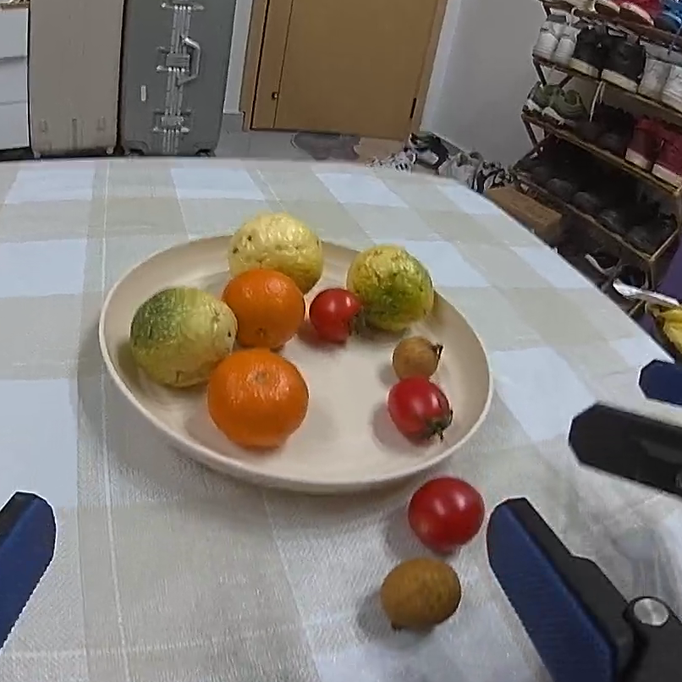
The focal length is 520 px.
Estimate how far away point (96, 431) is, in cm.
21.7
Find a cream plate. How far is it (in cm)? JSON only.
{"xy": [347, 444], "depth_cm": 22.7}
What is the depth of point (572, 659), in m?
0.07
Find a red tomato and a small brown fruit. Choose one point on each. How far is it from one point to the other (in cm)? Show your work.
Red tomato: pixel (332, 315), depth ≈ 27.1 cm
Small brown fruit: pixel (421, 593), depth ≈ 15.1 cm
Difference in the image plane ≈ 9.8 cm
Depth difference = 27.1 - 15.1 = 12.0 cm
Straight-line distance = sqrt(difference in the image plane^2 + depth difference^2) = sqrt(9.8^2 + 12.0^2) = 15.5 cm
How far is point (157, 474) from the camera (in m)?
0.20
